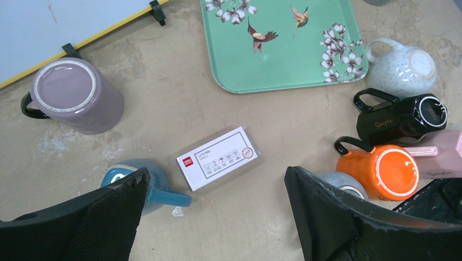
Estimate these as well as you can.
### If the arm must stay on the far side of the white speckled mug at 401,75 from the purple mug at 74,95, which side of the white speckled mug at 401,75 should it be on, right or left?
right

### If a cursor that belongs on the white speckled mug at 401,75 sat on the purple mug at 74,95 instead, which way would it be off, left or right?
left

